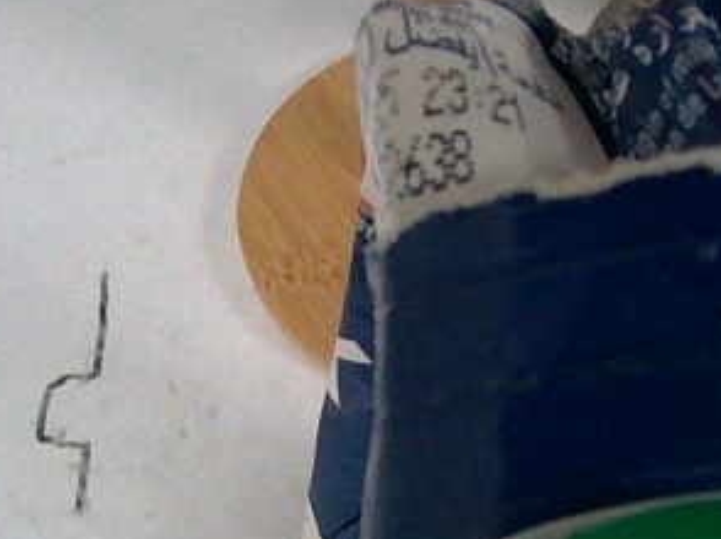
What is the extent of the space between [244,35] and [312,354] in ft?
0.421

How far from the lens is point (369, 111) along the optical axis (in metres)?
0.070

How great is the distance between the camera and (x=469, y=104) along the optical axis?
2.65 inches

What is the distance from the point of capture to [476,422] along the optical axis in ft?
0.201

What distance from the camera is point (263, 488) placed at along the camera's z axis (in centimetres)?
26.0

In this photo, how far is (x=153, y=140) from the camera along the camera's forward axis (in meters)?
0.328

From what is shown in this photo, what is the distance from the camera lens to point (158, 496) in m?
0.263

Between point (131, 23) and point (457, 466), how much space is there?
1.045ft

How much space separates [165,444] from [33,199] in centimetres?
9.6

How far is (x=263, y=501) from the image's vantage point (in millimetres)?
258

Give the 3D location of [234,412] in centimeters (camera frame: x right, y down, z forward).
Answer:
(-3.4, 4.0, 27.3)

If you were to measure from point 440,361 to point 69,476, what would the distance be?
22.7 centimetres

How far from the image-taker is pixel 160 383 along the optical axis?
0.281 meters

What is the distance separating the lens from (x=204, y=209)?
31.1 cm

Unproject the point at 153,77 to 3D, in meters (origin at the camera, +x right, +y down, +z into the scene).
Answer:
(-0.065, -0.061, 0.342)

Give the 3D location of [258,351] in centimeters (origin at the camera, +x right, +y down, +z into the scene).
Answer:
(-2.8, 2.4, 28.2)
